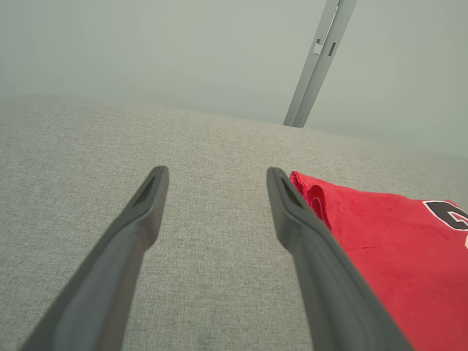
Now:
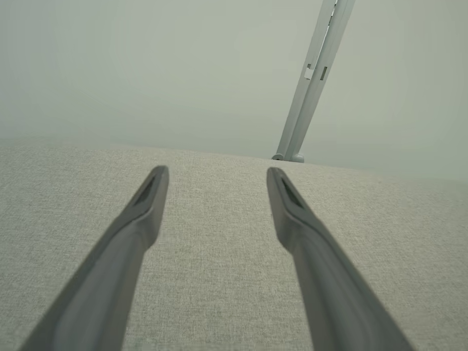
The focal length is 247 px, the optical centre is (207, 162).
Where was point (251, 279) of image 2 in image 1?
[260, 198]
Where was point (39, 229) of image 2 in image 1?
[88, 156]
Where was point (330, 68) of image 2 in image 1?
[338, 45]
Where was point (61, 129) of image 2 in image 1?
[82, 95]
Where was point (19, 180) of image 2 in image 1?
[63, 122]
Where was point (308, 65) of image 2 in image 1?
[317, 41]
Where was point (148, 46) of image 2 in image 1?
[167, 16]
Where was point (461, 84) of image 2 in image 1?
[462, 65]
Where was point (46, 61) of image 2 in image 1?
[70, 28]
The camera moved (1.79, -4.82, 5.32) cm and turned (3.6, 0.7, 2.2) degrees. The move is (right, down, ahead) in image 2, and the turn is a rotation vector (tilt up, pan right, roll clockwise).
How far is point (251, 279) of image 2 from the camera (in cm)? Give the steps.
Match in image 1: (260, 198)
Lens distortion: small
With the camera's turn undone = (260, 198) rotated by (-3.6, -0.7, -2.2) degrees = (259, 212)
Shift in y = 212 − 279 = -67 px
Pixels from centre = 212 − 162 = 50 px
Depth = (focal length × move down − pixels from centre × move ahead) ÷ shift = (247 × (-4.82) − 50 × 5.32) ÷ (-67) = (-1190.54 − 266) ÷ (-67) = -1456.54 ÷ (-67) = 21.7 cm
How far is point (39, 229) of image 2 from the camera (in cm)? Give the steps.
Match in image 1: (88, 156)
Lens distortion: small
With the camera's turn undone = (88, 156) rotated by (-3.6, -0.7, -2.2) degrees = (84, 176)
Shift in y = 176 − 229 = -53 px
Pixels from centre = 176 − 162 = 14 px
Depth = (focal length × move down − pixels from centre × move ahead) ÷ shift = (247 × (-4.82) − 14 × 5.32) ÷ (-53) = (-1190.54 − 74.48) ÷ (-53) = -1265.02 ÷ (-53) = 23.9 cm
